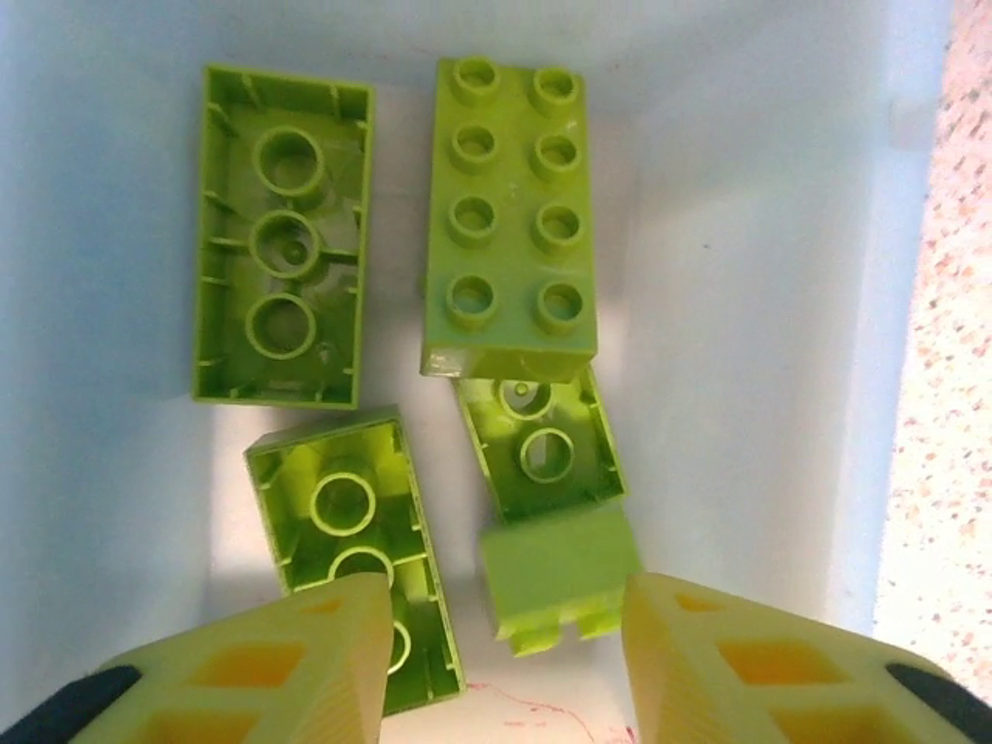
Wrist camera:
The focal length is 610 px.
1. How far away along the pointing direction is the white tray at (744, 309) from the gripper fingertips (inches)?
Approx. 1.2 inches.
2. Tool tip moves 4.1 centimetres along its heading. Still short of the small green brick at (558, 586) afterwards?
Nope.
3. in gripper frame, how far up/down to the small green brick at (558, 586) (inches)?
Down 0.8 inches.
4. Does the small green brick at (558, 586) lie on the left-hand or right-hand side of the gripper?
Right.
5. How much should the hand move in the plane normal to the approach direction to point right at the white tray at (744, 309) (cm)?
Right 4.0 centimetres and up 3.7 centimetres.
